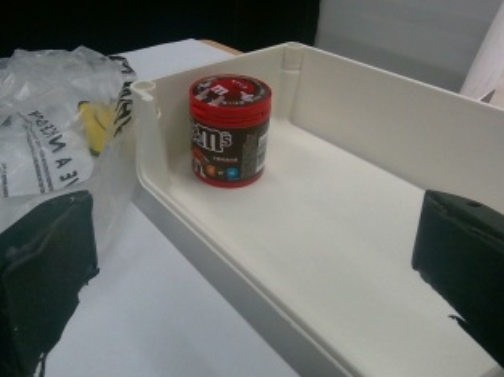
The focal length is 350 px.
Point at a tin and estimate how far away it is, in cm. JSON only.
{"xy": [230, 130], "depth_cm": 25.7}
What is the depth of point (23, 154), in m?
0.314
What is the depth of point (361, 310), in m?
0.210
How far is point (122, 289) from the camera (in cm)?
21.5
